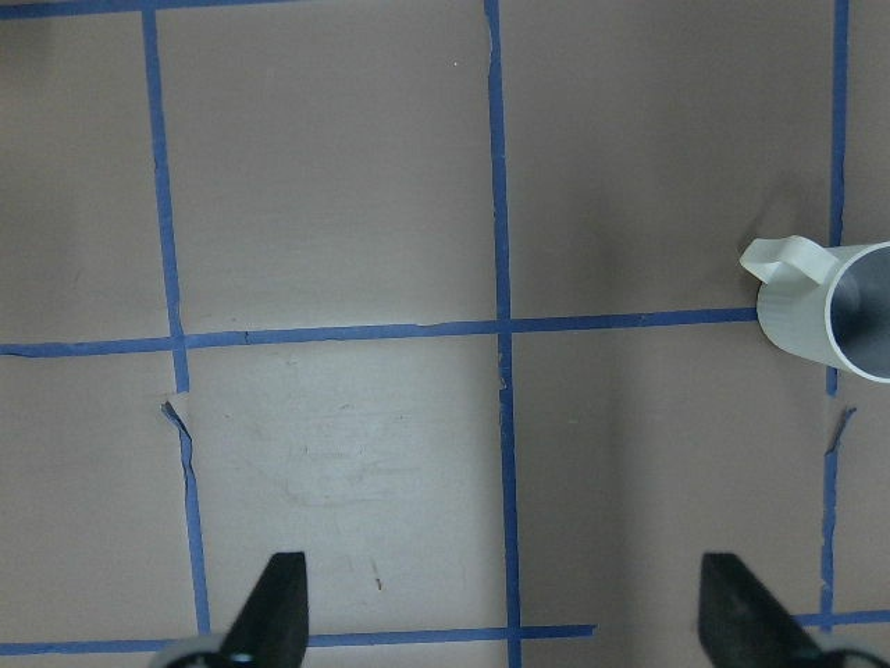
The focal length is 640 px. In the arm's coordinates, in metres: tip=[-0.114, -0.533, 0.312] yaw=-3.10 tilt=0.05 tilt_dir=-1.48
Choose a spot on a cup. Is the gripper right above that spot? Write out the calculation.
Cup: pixel (823, 299)
Going straight down, the gripper lands at: (470, 386)
Gap right in the image ≈ 0.205 m
Gap up in the image ≈ 0.060 m
Image right, in the arm's axes = (cos(yaw), sin(yaw)) = (cos(-3.10), sin(-3.10)) = (-0.999, -0.042)
Image up, in the arm's axes = (-sin(yaw), cos(yaw)) = (0.042, -0.999)
Move = gap right × image right + gap up × image up = 0.205 × (-0.999, -0.042) + 0.060 × (0.042, -0.999) = (-0.202, -0.069) m
New position = tip + move = (-0.114, -0.533) + (-0.202, -0.069) = (-0.316, -0.602) m
Length of the move = √((-0.202)² + (-0.069)²) = 0.213 m
Lined up (within 0.02 m)? 0.213 ≥ 0.02, so no
